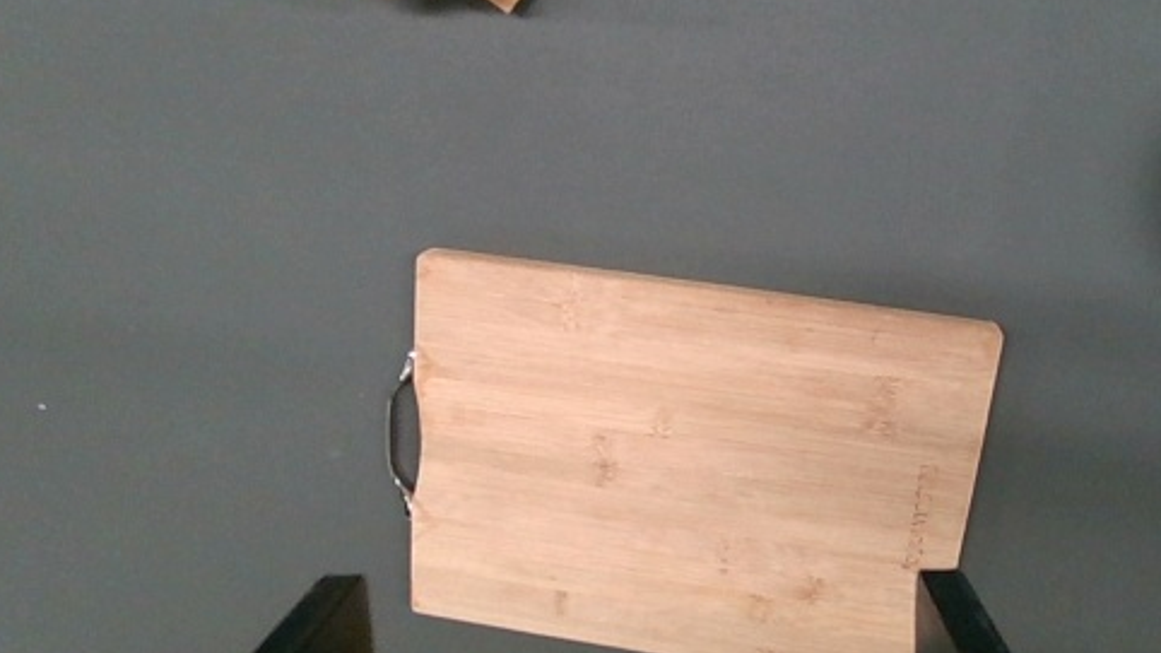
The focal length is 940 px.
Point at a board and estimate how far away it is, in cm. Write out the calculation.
Pixel: (723, 475)
Opposite edges: (422, 433), (966, 510)
Apparent size = sqrt((966 - 422)^2 + (510 - 433)^2) = 549 px
Real size ≈ 32.4 cm
Depth = focal length * real size / apparent size = 940 * 32.4 / 549 = 55.5 cm
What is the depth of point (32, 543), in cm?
62.8
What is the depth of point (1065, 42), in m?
0.48
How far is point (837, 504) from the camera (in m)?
0.54
